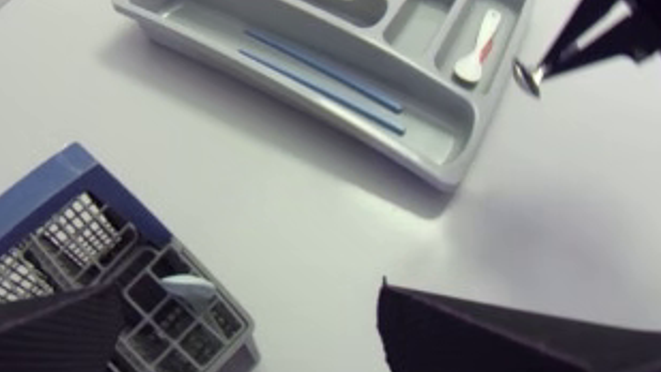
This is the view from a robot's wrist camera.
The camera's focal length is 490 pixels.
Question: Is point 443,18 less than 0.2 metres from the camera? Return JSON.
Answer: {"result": false}

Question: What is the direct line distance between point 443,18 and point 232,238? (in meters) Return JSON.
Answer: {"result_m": 0.312}

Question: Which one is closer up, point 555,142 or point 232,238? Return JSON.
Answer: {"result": "point 232,238"}

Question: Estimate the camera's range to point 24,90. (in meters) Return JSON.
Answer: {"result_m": 0.424}

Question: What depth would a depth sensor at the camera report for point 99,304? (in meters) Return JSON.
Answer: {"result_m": 0.095}

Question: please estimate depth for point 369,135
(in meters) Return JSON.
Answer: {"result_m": 0.371}

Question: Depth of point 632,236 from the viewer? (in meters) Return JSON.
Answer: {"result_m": 0.390}

